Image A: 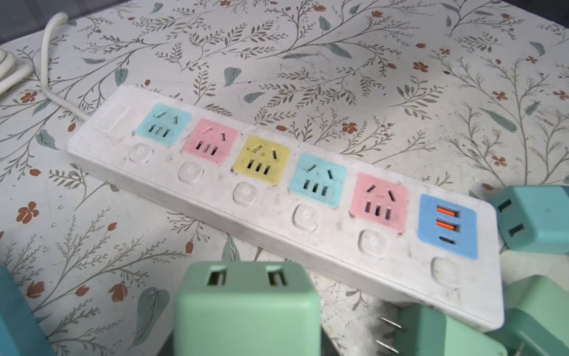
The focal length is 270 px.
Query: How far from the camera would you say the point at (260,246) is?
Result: I'd say 189 millimeters.
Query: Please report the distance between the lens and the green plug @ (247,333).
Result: Looks like 67 millimeters.
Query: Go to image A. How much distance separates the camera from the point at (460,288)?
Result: It's about 165 millimeters away.
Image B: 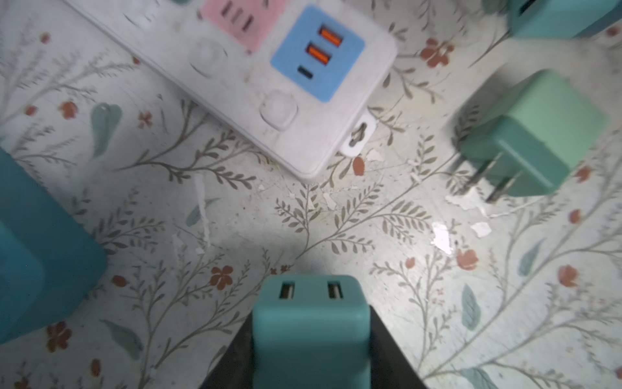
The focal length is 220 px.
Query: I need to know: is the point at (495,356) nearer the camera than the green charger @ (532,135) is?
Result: no
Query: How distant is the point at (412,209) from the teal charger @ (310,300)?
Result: Looks like 84 millimeters.
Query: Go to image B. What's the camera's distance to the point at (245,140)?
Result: Estimated at 133 millimeters.
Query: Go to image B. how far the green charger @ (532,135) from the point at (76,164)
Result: I'd say 252 millimeters.
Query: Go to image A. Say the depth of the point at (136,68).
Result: It's 279 millimeters away.
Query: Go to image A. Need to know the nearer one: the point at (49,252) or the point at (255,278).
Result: the point at (255,278)
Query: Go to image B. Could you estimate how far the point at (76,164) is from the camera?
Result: Around 135 millimeters.
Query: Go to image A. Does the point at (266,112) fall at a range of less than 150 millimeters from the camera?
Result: no
